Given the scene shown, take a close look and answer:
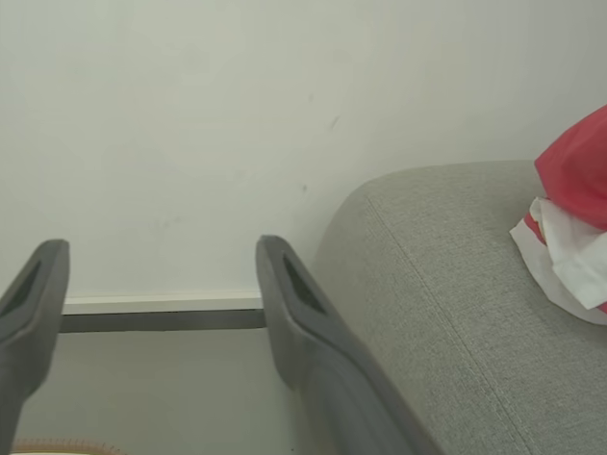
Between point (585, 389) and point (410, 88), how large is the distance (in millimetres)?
449

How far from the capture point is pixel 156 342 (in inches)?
29.78

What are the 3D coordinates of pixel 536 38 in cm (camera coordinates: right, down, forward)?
(28.0, -23.2, 67.0)

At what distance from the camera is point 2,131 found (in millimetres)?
569

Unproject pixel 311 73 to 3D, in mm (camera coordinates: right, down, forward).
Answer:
(8, -196, 629)

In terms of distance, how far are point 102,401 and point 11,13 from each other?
0.542 m

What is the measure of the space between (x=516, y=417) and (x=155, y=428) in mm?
479

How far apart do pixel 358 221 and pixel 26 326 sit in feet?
1.560

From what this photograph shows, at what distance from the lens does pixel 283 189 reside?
2.291 ft

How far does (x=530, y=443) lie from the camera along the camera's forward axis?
29.5 centimetres

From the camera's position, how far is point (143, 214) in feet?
2.198

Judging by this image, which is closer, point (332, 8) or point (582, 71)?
point (332, 8)

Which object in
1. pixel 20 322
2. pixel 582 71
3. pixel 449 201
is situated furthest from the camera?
pixel 582 71

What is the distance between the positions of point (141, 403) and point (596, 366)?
0.549m

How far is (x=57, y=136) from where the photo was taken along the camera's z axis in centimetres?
58.9

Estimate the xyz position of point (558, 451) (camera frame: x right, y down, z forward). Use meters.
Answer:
(0.134, 0.121, 0.287)

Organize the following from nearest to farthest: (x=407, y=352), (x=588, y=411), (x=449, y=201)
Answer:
(x=588, y=411)
(x=407, y=352)
(x=449, y=201)

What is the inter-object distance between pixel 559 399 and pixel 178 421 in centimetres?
48.6

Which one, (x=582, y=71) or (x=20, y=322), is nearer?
(x=20, y=322)

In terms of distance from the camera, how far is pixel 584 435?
11.39 inches

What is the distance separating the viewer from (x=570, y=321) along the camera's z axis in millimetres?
351

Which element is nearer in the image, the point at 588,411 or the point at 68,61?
the point at 588,411

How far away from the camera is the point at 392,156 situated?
0.707 meters
